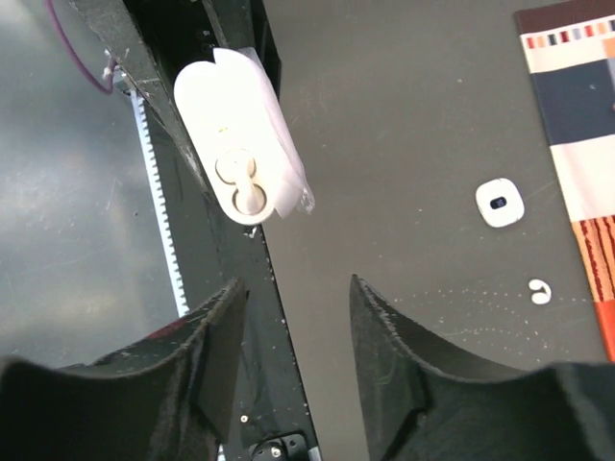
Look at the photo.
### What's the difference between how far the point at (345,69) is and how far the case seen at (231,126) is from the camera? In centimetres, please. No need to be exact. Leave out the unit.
33

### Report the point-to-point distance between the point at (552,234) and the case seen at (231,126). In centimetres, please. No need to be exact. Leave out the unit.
43

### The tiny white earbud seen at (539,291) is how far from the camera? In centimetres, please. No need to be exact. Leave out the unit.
43

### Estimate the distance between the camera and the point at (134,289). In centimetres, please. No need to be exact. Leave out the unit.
48

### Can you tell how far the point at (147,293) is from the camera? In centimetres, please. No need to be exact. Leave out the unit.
48

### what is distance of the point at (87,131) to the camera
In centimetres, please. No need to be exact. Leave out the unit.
51

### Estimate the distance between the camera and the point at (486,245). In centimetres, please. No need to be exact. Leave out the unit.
44

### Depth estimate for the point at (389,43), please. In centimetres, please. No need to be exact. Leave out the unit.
48

